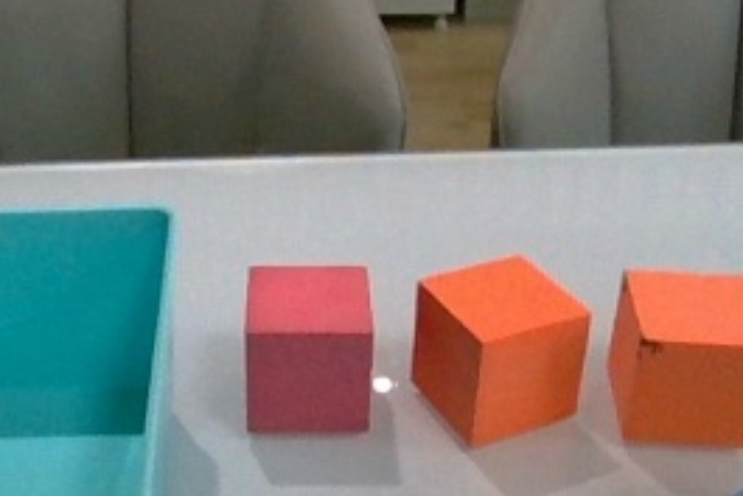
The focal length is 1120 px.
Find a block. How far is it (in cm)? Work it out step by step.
Location: (497, 326)
Edge pixels: (413, 372), (587, 326)
Size in the image = √((587 − 413)² + (372 − 326)²) = 180 px
Real size ≈ 8.6 cm
Distance = focal length × real size / size in the image = 1120 × 8.6 / 180 = 53.5 cm
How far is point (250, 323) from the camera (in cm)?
51.0
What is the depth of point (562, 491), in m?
0.50
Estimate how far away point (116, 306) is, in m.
0.54
